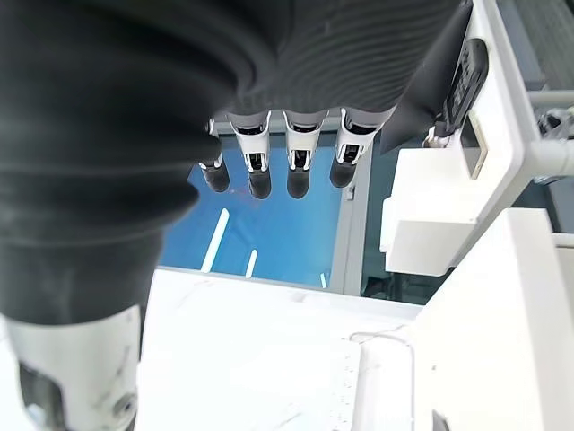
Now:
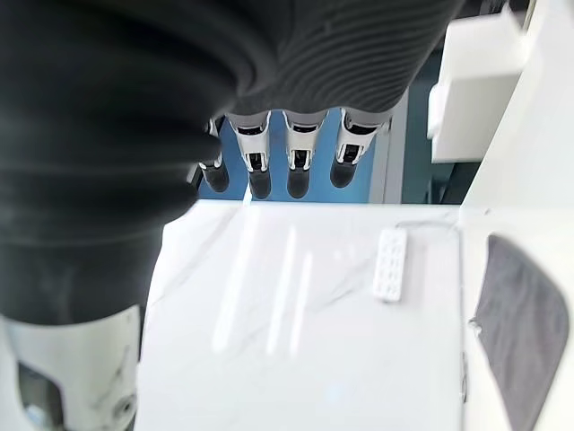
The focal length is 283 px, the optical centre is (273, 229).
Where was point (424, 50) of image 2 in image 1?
on the gripper
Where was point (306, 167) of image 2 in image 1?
on the gripper
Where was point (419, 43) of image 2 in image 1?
on the gripper
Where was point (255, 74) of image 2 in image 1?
on the gripper
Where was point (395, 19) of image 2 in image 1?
on the gripper
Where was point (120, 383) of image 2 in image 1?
on the gripper
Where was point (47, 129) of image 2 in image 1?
on the gripper
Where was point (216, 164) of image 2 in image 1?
on the gripper
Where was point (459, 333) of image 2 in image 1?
out of view
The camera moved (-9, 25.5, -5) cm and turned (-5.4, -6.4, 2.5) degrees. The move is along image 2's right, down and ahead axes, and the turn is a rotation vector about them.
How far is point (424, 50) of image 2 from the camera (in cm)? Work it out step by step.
Same point in image 1: it moves with the camera, so can't triangulate
Depth ≈ 6.8 cm
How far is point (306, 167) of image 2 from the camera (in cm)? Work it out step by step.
Same point in image 1: it moves with the camera, so can't triangulate
Depth ≈ 16.5 cm
